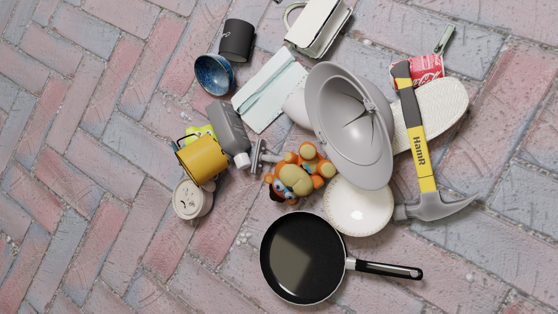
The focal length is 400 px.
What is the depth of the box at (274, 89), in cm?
98.9
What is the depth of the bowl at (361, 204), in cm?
85.3
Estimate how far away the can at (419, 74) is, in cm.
84.2
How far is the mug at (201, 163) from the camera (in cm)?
95.5
